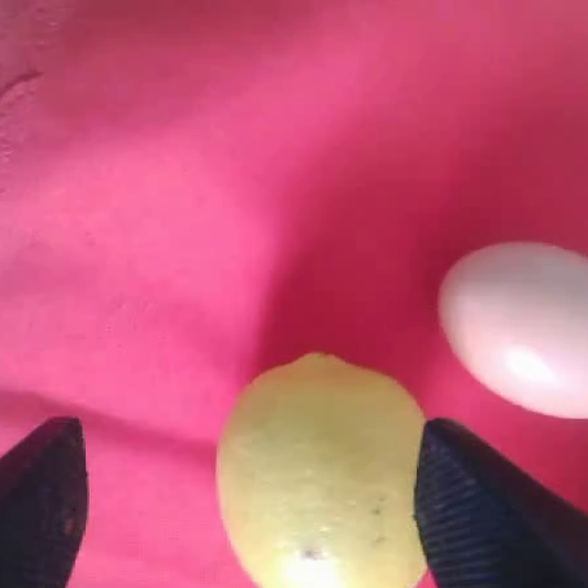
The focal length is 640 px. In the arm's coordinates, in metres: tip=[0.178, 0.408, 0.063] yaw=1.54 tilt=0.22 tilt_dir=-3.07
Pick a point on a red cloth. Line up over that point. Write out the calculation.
Red cloth: at (195, 194)
Where the gripper would land: (256, 397)
Error right in the image ≈ -0.018 m
Error up in the image ≈ 0.050 m
Image right, in the arm's axes = (cos(yaw), sin(yaw)) = (cos(1.54), sin(1.54)) = (0.031, 1.000)
Image up, in the arm's axes = (-sin(yaw), cos(yaw)) = (-1.000, 0.031)
Move = error right × image right + error up × image up = -0.018 × (0.031, 1.000) + 0.050 × (-1.000, 0.031) = (-0.051, -0.016) m
Goal = tip + move = (0.178, 0.408) + (-0.051, -0.016) = (0.127, 0.392) m
Length of the move = √((-0.051)² + (-0.016)²) = 0.053 m
Lined up to begin with (within 0.02 m)? 0.053 ≥ 0.02, so no
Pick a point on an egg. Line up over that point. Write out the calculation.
Egg: at (551, 330)
Where the gripper would land: (256, 397)
Error right in the image ≈ 0.072 m
Error up in the image ≈ 0.019 m
Image right, in the arm's axes = (cos(yaw), sin(yaw)) = (cos(1.54), sin(1.54)) = (0.031, 1.000)
Image up, in the arm's axes = (-sin(yaw), cos(yaw)) = (-1.000, 0.031)
Move = error right × image right + error up × image up = 0.072 × (0.031, 1.000) + 0.019 × (-1.000, 0.031) = (-0.017, 0.073) m
Goal = tip + move = (0.178, 0.408) + (-0.017, 0.073) = (0.161, 0.481) m
Length of the move = √((-0.017)² + 0.073²) = 0.075 m
Lined up to begin with (within 0.02 m)? 0.075 ≥ 0.02, so no
